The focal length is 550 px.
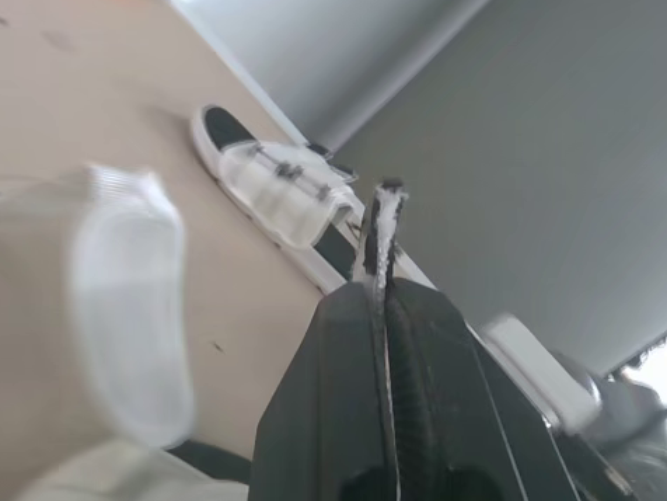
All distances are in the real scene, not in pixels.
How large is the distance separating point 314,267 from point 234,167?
10.6 cm

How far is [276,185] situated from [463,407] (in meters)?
0.410

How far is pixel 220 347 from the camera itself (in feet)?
0.917

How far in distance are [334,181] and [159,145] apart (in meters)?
0.148

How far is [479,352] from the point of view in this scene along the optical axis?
0.072 meters

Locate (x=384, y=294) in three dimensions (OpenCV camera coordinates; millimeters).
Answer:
(8, 7, 87)

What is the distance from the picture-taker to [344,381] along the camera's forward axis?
0.219 ft

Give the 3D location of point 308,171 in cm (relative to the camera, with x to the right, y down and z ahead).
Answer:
(-2.1, -6.6, 47.4)

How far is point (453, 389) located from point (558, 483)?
1.5 cm

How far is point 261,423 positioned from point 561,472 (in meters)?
0.035

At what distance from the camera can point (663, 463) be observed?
0.973 ft

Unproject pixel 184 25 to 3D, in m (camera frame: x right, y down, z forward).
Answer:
(-0.202, -0.302, 0.755)

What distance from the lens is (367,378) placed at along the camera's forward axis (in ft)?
0.219

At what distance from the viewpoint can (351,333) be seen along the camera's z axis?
75mm

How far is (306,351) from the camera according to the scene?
0.244 ft

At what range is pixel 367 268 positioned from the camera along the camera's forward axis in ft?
0.311

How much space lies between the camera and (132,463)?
17.9 cm
